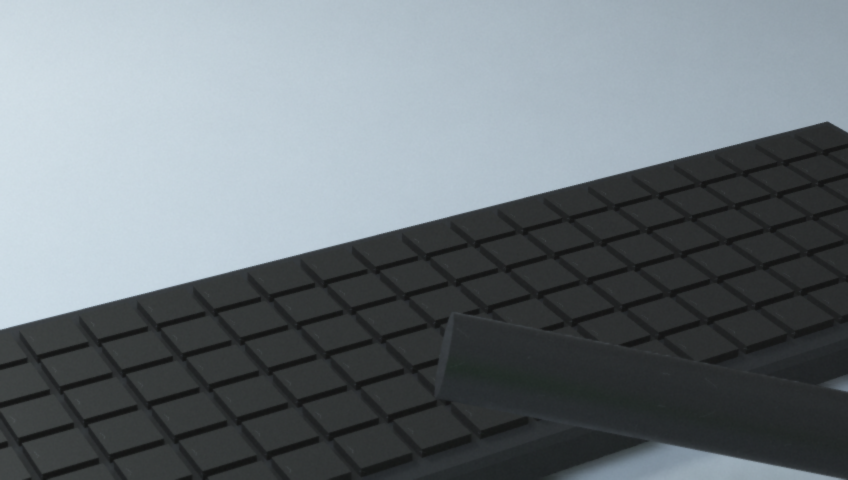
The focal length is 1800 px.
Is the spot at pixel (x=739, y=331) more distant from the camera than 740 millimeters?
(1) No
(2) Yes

1

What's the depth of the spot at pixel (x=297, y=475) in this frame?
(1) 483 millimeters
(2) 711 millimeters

1

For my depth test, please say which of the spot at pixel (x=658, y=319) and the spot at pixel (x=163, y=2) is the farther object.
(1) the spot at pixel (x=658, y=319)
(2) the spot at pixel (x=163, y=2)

2

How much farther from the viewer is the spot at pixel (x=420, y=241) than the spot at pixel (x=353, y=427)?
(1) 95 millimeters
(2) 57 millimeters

1

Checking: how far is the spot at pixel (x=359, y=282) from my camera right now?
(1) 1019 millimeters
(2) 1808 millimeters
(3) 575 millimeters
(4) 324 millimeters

3

